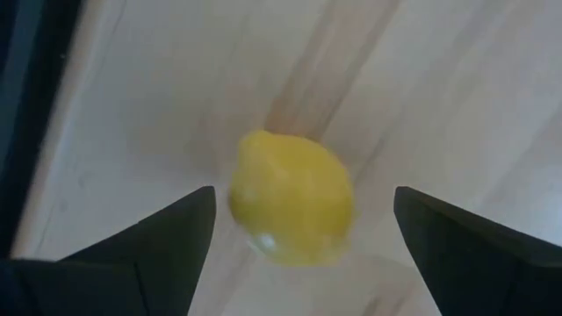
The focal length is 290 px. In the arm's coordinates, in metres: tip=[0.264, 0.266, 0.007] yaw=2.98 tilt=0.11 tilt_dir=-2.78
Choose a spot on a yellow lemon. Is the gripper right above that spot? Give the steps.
Yellow lemon: at (291, 189)
Spot straight below the gripper: (308, 206)
Error right in the image ≈ -0.008 m
Error up in the image ≈ 0.013 m
Image right, in the arm's axes = (cos(yaw), sin(yaw)) = (cos(2.98), sin(2.98)) = (-0.987, 0.161)
Image up, in the arm's axes = (-sin(yaw), cos(yaw)) = (-0.161, -0.987)
Move = error right × image right + error up × image up = -0.008 × (-0.987, 0.161) + 0.013 × (-0.161, -0.987) = (0.006, -0.014) m
Target = tip + move = (0.264, 0.266) + (0.006, -0.014) = (0.270, 0.252) m
Length of the move = √(0.006² + (-0.014)²) = 0.015 m
Lined up (within 0.02 m)? 0.015 < 0.02, so yes
